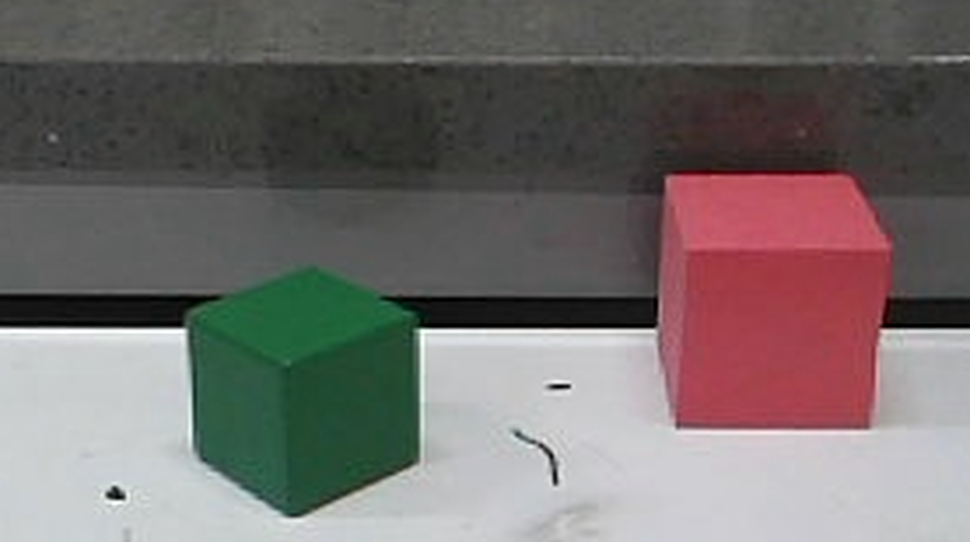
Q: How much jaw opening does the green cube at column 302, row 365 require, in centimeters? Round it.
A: 6 cm
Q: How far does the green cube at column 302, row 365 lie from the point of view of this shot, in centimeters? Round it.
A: 46 cm
